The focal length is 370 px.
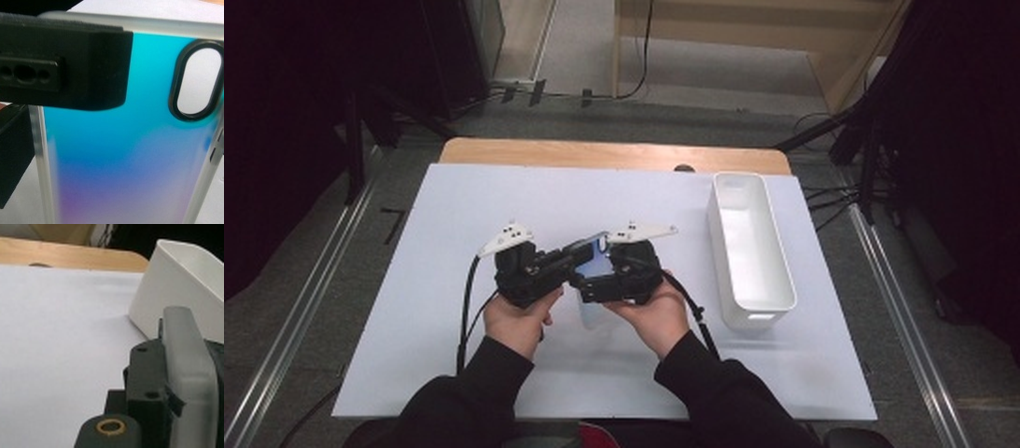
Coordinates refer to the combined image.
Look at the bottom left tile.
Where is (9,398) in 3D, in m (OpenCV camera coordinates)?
(-0.074, 0.046, 0.271)

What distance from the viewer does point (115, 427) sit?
0.08 meters

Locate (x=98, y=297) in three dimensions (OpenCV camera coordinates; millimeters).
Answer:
(-15, -46, 449)

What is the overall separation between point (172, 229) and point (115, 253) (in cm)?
83.6

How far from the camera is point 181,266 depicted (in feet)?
1.22

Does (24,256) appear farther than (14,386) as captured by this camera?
Yes

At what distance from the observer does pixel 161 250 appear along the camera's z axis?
39.1 cm

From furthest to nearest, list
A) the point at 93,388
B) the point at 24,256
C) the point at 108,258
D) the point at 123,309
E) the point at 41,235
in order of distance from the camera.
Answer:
the point at 41,235 → the point at 108,258 → the point at 24,256 → the point at 123,309 → the point at 93,388

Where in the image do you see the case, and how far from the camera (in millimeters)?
[189, 385], 85 millimeters

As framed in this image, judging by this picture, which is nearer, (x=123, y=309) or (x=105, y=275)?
(x=123, y=309)

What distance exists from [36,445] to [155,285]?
0.729 feet

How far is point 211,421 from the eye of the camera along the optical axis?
8.4 centimetres

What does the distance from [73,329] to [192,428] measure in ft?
0.97

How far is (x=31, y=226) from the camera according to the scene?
2422 mm

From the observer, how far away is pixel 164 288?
15.36 inches

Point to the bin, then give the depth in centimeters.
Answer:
(208, 298), 35.1 centimeters

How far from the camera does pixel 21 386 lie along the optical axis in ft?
0.94

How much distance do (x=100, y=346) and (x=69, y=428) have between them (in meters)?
0.12

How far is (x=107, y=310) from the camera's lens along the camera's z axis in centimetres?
43.2
